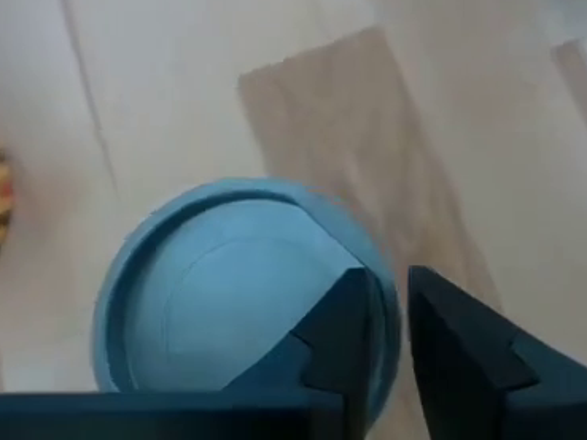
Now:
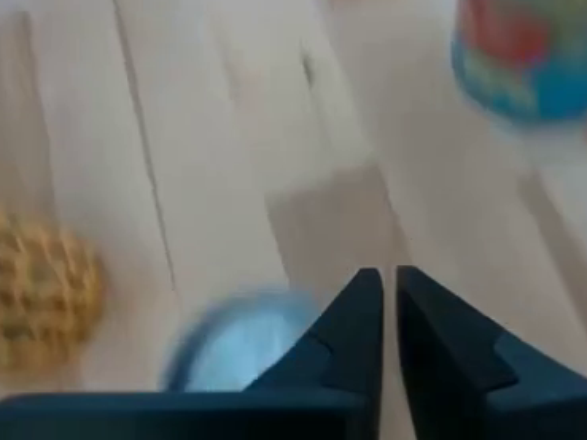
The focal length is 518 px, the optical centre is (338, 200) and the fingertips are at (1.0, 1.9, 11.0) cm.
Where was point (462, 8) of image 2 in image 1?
out of view
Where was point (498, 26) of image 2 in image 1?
out of view
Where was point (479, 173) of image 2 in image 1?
[508, 43]
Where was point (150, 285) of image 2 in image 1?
[79, 182]
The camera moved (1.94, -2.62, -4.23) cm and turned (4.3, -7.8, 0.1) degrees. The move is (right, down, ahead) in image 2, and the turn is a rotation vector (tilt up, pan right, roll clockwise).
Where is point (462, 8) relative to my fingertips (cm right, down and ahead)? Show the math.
Match in image 1: out of view, so can't triangulate
Depth ≈ 17.0 cm
Right of the camera = (x - centre x) × depth / focal length = (462 - 338) × 17.0 / 518 = 4.1 cm
Down from the camera = (y - centre y) × depth / focal length = (8 - 200) × 17.0 / 518 = -6.3 cm
From the fingertips = (right, down, depth) - fingertips = (4.1, -6.3, 17.0) - (1.0, 1.9, 11.0) = (3.1, -8.2, 6.0) cm
Would closing now pinch that exact spot? no
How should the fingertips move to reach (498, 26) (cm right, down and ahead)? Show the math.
Match in image 1: out of view, so can't triangulate
Depth ≈ 15.6 cm
Right of the camera = (x - centre x) × depth / focal length = (498 - 338) × 15.6 / 518 = 4.8 cm
Down from the camera = (y - centre y) × depth / focal length = (26 - 200) × 15.6 / 518 = -5.2 cm
From the fingertips = (right, down, depth) - fingertips = (4.8, -5.2, 15.6) - (1.0, 1.9, 11.0) = (3.8, -7.1, 4.6) cm
Would closing now pinch that exact spot? no
